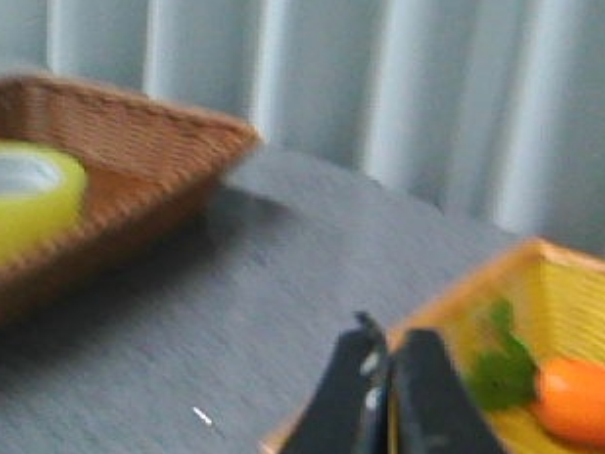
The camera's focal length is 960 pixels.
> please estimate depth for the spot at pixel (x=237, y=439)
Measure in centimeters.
51.5
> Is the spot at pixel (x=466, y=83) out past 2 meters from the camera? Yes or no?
no
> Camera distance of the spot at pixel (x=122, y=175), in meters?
0.776
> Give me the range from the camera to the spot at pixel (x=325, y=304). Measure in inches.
25.5
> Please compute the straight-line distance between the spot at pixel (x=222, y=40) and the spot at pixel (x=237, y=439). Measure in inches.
21.5
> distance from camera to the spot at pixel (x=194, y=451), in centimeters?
50.4
